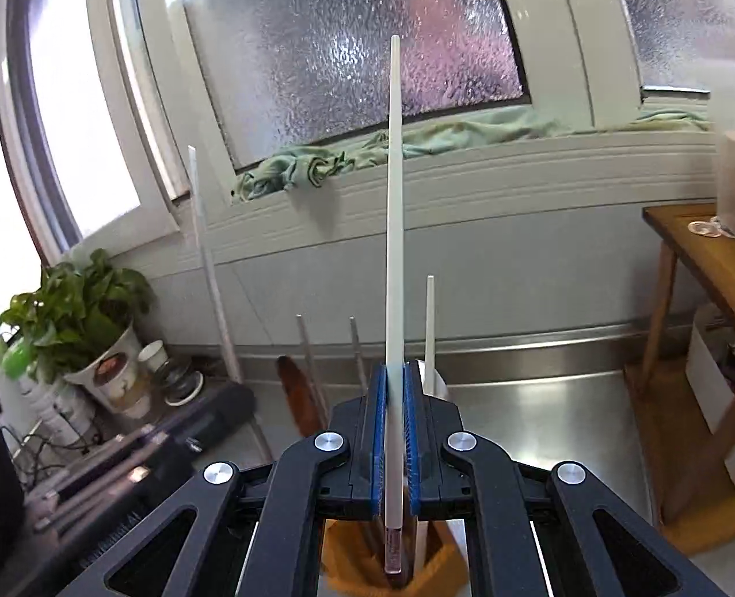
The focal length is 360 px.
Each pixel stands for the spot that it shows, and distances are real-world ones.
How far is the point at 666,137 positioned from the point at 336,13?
0.326 metres

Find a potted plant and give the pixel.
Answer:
(82, 324)

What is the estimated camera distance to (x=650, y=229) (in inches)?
9.80

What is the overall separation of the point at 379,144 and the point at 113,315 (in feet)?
1.600

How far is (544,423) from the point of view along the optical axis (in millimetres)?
310

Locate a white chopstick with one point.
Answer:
(395, 209)

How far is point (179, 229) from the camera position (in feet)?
1.343

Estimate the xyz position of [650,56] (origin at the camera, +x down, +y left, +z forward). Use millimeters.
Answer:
(-225, -258, 188)

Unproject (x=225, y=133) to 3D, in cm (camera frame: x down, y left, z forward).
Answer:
(-19.4, 17.1, 36.5)

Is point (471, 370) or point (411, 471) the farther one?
point (471, 370)

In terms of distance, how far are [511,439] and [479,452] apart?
0.279m

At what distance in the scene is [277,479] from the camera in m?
0.070

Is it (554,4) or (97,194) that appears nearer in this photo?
(554,4)

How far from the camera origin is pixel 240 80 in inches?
12.72

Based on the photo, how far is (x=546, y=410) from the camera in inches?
12.64

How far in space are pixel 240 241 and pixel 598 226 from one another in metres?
0.380

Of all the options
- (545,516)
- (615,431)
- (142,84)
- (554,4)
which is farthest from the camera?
(142,84)

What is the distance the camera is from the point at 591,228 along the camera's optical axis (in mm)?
270

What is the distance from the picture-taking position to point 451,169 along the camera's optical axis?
0.925ft
